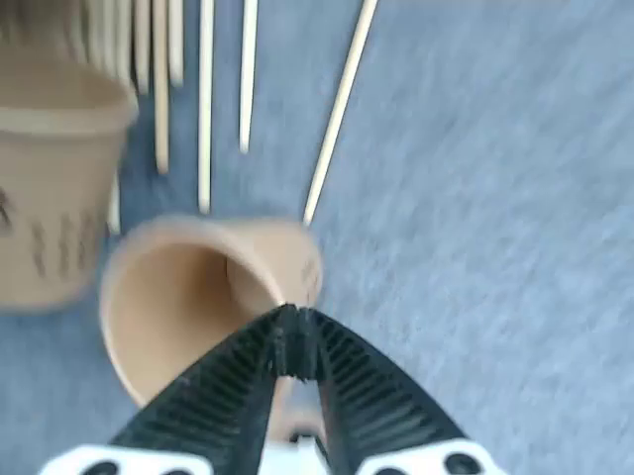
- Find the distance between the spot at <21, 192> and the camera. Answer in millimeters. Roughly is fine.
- Depth: 156 millimeters.
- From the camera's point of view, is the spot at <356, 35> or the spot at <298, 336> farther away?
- The spot at <356, 35>, by depth.
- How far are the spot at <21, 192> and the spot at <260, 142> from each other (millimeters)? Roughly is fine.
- I get 104 millimeters.
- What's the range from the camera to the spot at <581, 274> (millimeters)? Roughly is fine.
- I'd say 250 millimeters.
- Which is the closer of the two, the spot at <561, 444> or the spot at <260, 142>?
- The spot at <260, 142>.
